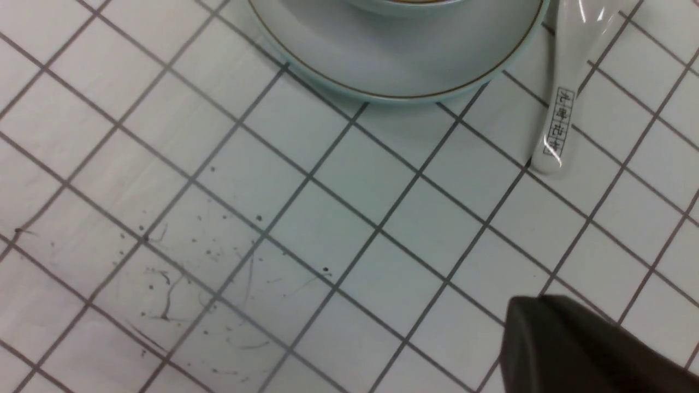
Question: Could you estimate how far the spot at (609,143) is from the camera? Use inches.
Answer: 12

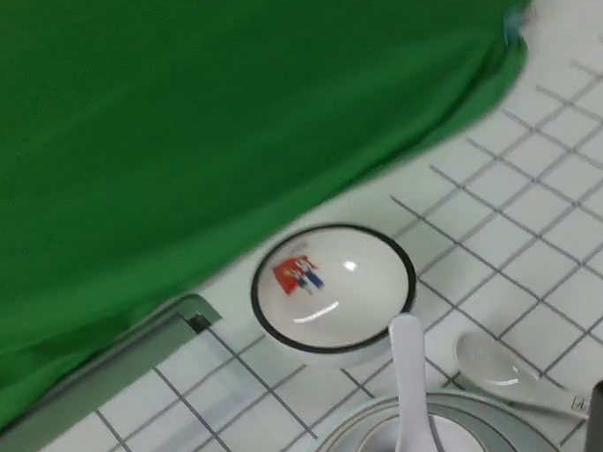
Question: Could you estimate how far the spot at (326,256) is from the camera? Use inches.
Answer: 23

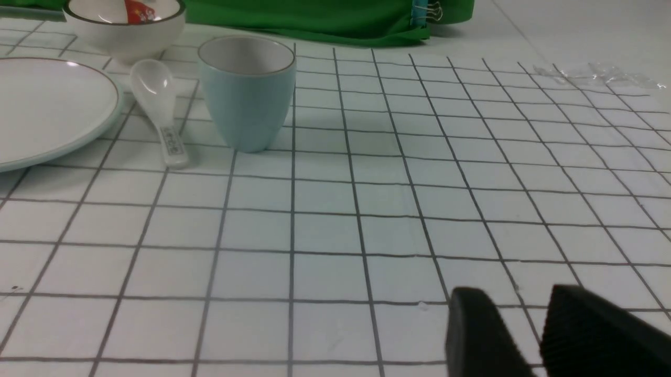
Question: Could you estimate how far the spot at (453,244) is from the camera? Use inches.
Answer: 13

